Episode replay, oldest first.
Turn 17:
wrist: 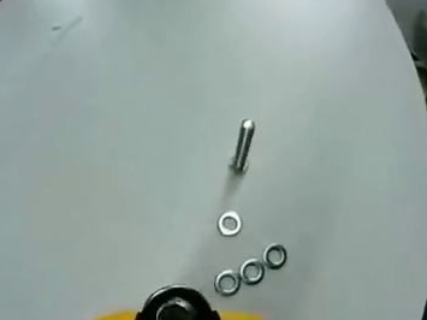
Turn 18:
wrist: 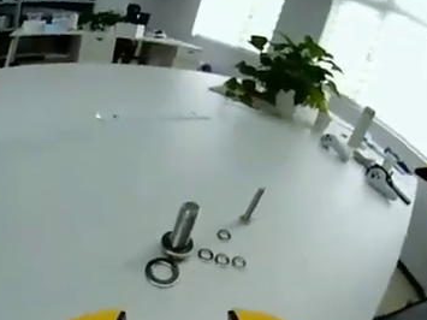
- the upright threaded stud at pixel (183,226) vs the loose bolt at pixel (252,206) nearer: upright threaded stud
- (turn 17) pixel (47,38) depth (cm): 32.7
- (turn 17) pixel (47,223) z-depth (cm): 18.6
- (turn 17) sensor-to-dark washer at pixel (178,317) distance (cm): 10.6
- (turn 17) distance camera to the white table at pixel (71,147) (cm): 22.3
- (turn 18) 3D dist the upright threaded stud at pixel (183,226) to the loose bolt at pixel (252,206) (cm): 12.5
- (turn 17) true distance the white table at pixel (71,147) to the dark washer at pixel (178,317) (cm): 19.3
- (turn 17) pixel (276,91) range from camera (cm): 26.0
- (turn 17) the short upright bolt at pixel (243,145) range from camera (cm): 17.9
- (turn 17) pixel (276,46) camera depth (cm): 29.9
